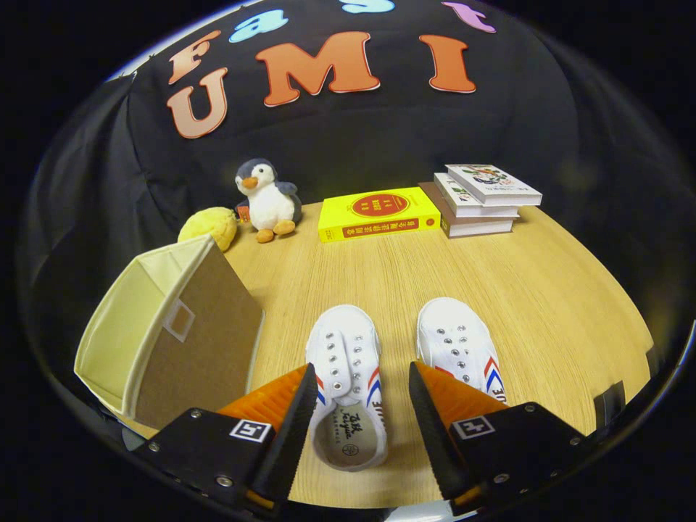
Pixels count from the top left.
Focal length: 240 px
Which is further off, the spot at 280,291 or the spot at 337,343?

The spot at 280,291.

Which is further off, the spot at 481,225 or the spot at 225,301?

The spot at 481,225.

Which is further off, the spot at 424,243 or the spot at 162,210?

The spot at 162,210.

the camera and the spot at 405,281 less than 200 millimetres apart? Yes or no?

No.

